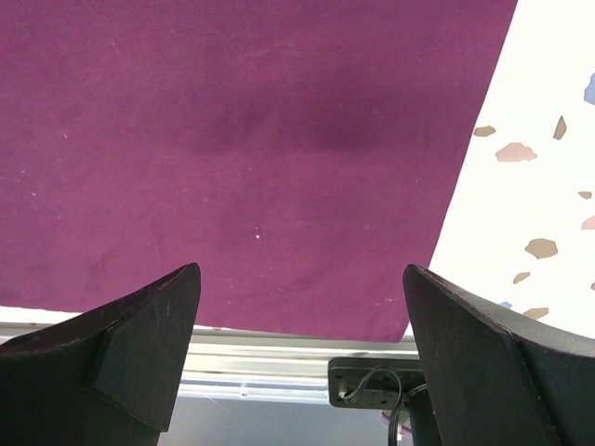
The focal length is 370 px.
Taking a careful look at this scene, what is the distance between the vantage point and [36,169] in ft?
0.698

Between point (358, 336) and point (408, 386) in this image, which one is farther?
point (408, 386)

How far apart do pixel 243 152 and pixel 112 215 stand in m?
0.100

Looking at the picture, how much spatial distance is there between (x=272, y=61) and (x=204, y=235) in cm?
11.6

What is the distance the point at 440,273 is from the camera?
0.239 meters

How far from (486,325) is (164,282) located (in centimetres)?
9.6

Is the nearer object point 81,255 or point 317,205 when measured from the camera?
point 317,205

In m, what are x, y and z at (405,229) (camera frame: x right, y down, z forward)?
(0.059, 0.001, 0.216)

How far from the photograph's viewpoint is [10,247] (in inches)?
10.05

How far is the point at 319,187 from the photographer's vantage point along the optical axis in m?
0.203

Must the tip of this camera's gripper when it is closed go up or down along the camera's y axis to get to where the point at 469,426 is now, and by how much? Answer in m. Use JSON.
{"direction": "down", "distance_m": 0.032}

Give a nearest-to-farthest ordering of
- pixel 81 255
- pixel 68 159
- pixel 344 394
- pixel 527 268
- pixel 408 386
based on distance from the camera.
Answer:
1. pixel 68 159
2. pixel 527 268
3. pixel 81 255
4. pixel 408 386
5. pixel 344 394

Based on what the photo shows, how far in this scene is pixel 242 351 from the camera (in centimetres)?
31.6

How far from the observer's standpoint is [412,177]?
7.62 inches

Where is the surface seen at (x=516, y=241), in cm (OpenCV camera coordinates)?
(12.7, 0.7, 21.8)

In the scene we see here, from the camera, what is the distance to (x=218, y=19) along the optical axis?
157 millimetres

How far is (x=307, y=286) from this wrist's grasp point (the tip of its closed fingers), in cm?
10.5

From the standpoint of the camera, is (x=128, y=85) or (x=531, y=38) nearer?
(x=531, y=38)

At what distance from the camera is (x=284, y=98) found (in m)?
0.175

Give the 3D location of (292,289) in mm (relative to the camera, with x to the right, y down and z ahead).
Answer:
(-9, 42, 255)

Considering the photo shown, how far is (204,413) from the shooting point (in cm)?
38.3

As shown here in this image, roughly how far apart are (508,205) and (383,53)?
4.36 inches

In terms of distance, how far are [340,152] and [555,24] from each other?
10.4 centimetres

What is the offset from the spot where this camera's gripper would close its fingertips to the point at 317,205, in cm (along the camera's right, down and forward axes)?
(0.9, -3.1, 6.1)

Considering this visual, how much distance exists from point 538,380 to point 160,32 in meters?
0.184

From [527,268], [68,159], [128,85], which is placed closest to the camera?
[128,85]

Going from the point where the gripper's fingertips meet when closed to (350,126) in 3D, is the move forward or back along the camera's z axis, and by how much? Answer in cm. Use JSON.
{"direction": "forward", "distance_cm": 3.1}
